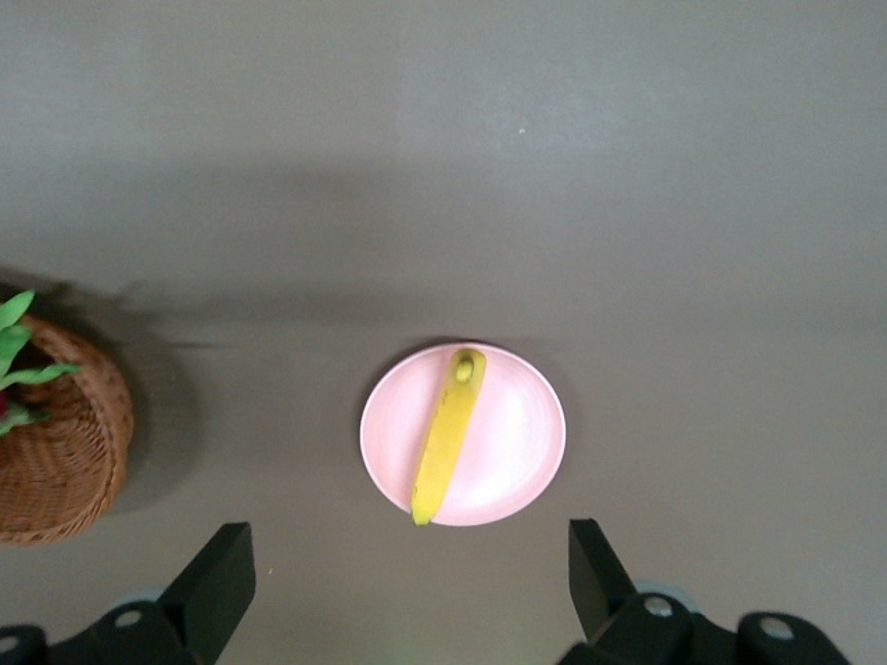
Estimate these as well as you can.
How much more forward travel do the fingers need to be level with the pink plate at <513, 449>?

0.365 meters

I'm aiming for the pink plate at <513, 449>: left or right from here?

right

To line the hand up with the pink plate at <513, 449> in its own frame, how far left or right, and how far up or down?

right: 0.081 meters, down: 0.098 meters

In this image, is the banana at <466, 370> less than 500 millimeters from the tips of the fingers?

yes

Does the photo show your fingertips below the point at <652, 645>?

no

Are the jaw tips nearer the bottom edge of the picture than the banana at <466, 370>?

yes

